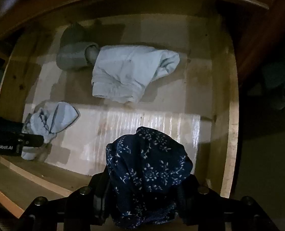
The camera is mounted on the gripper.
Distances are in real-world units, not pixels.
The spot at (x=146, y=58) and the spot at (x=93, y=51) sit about 86 mm from each other.
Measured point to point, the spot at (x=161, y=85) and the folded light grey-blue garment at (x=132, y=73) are 49 mm apart.
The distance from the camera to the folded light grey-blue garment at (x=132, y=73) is 180 mm.
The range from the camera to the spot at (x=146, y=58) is 172 mm.
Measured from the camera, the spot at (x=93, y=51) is 205 mm away.
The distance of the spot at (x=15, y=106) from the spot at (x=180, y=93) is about 299 mm.
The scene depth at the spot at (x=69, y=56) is 208 mm.
